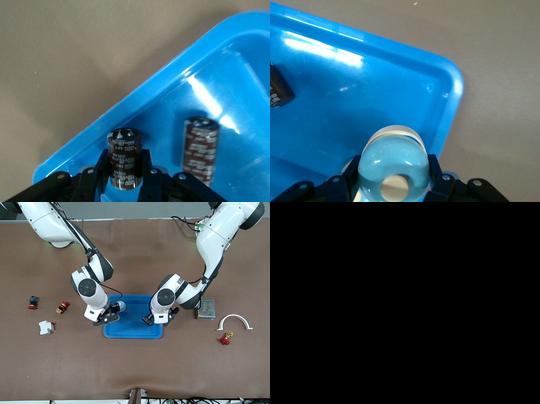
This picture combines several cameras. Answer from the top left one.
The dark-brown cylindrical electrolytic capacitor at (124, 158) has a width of 2.7 cm.
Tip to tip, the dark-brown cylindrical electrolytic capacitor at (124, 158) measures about 5.2 cm.
